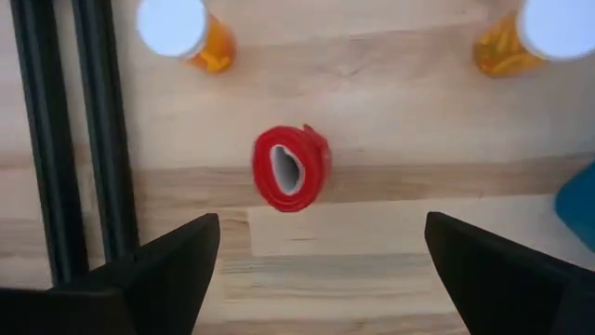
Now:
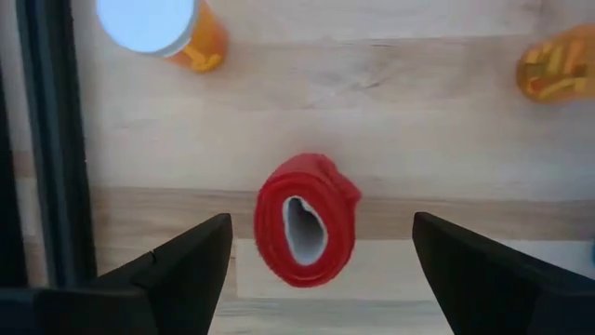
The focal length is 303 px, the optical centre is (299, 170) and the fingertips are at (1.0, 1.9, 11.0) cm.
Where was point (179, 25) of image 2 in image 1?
[197, 34]
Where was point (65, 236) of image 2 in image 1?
[115, 210]
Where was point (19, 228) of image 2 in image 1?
[80, 205]
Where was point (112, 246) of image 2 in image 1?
[152, 218]
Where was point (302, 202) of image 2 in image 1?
[283, 149]
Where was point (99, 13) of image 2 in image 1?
[140, 28]
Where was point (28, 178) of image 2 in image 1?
[86, 165]
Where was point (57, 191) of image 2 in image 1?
[108, 174]
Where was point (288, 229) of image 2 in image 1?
[275, 168]
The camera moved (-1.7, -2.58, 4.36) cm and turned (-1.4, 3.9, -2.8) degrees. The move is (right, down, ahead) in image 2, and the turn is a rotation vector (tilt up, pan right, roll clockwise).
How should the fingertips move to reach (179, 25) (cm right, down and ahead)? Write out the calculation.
In image 1: (197, 34)
Lens distortion: small
Corrected for the turn = (197, 34) rotated by (1.4, -3.9, 2.8) degrees = (179, 16)
Parallax in y = 16 − 25 = -9 px, too small to triangulate
Estimated depth ≈ 12.4 cm
Right of the camera = (x − centre x) × depth / focal length = (179 − 299) × 12.4 / 303 = -4.9 cm
Down from the camera = (y − centre y) × depth / focal length = (25 − 170) × 12.4 / 303 = -5.9 cm
Offset = (right, down, depth) − fingertips = (-4.9, -5.9, 12.4) − (1.0, 1.9, 11.0) = (-5.9, -7.8, 1.4) cm
Would the fingertips close on that exact spot? no
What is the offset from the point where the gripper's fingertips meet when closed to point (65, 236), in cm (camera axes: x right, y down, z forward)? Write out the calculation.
In image 1: (115, 210)
Lens distortion: small
Corrected for the turn = (115, 210) rotated by (1.4, -3.9, 2.8) degrees = (84, 194)
Parallax in y = 194 − 236 = -42 px
Pixels from centre = 194 − 170 = 24 px
Depth = (focal length × move down − pixels from centre × move ahead) / parallax = (303 × (-2.58) − 24 × 4.36) / (-42) = (-781.74 − 104.64) / (-42) = -886.38 / (-42) = 21.1 cm
Right of the camera ≈ -16.6 cm
Down from the camera ≈ 4.7 cm
Offset = (right, down, depth) − fingertips = (-16.6, 4.7, 21.1) − (1.0, 1.9, 11.0) = (-17.6, 2.8, 10.1) cm
Would the fingertips close on that exact spot? no
